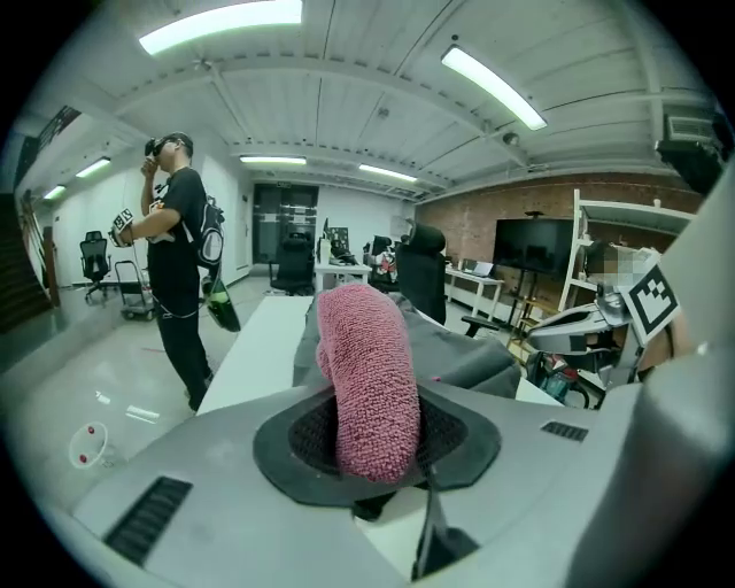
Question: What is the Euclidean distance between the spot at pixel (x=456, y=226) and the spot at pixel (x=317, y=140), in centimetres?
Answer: 339.2 centimetres

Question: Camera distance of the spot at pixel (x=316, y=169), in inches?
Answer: 134.3 inches

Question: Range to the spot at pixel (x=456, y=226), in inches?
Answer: 144.3 inches

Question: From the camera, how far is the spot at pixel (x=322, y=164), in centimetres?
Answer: 337.4 centimetres

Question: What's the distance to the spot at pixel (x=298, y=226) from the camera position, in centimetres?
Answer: 439.9 centimetres

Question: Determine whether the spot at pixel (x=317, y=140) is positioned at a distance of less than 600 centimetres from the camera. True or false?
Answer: true

